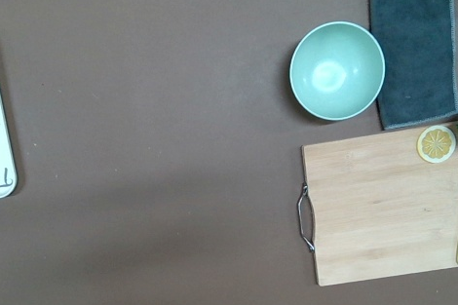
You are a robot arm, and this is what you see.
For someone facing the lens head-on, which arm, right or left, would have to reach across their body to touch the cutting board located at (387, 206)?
right
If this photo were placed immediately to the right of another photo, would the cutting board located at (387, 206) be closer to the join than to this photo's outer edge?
no
